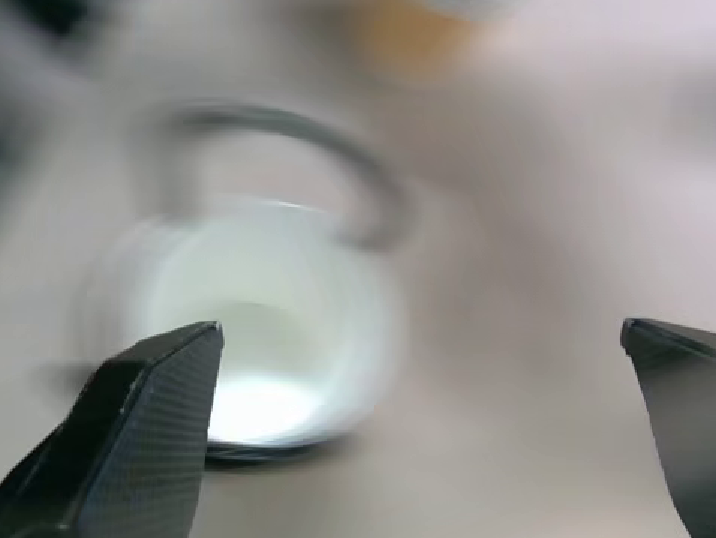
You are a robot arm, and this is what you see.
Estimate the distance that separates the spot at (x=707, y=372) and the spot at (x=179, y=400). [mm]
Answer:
Around 72 mm, point to point.
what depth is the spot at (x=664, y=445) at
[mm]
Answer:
Looks like 87 mm.
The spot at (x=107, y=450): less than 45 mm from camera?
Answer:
No
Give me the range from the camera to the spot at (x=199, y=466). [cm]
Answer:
Estimated at 9 cm.
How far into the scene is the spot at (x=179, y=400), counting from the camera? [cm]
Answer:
8 cm.
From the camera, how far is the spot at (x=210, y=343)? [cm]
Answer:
Estimated at 10 cm.
